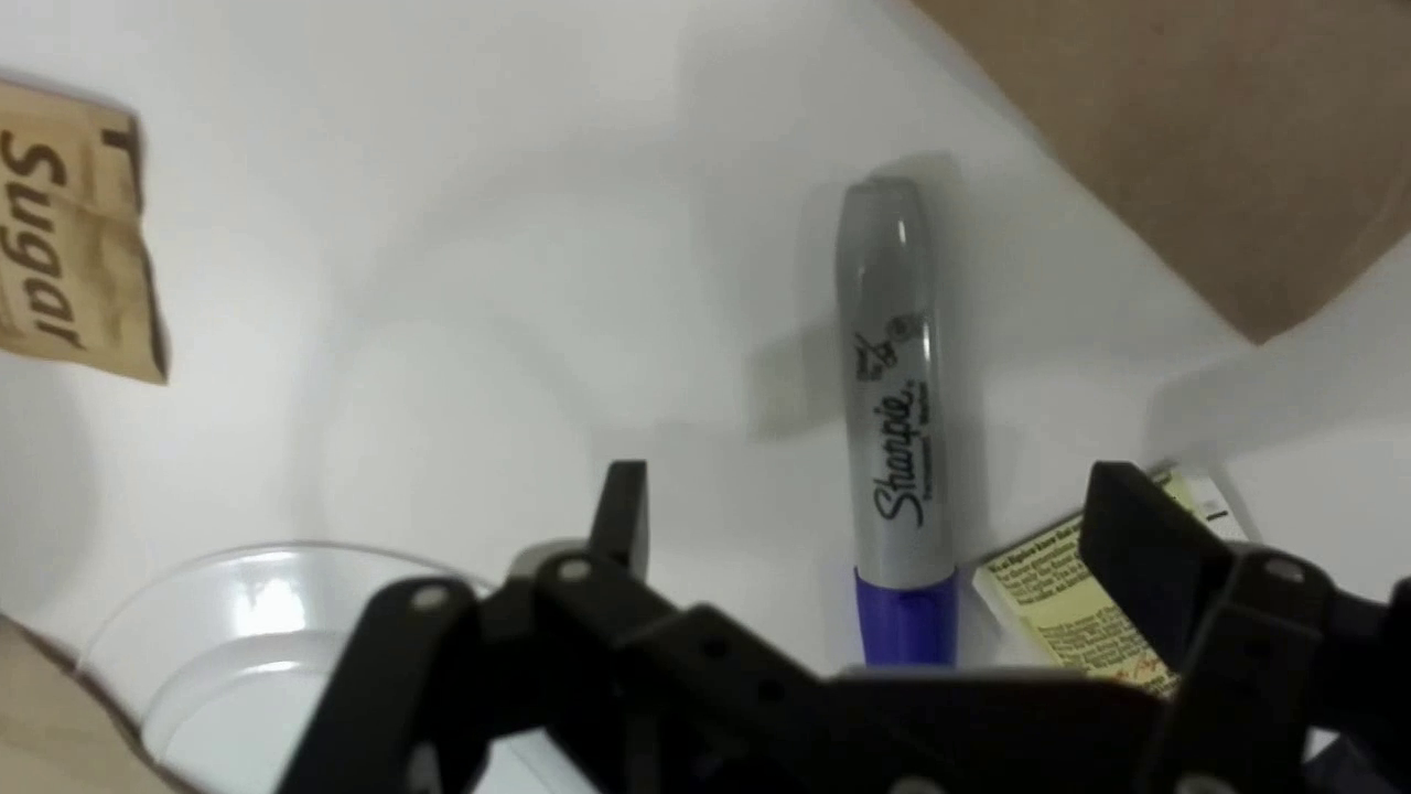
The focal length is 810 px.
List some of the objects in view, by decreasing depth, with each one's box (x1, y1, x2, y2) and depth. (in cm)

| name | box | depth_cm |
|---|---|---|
| brown paper napkin | [0, 616, 191, 794] | 23.5 |
| clear plastic lid | [77, 543, 593, 794] | 21.8 |
| brown sugar packet | [0, 83, 166, 383] | 18.0 |
| gray Sharpie marker | [836, 178, 957, 665] | 15.9 |
| brown paper napkin | [914, 0, 1411, 342] | 15.2 |

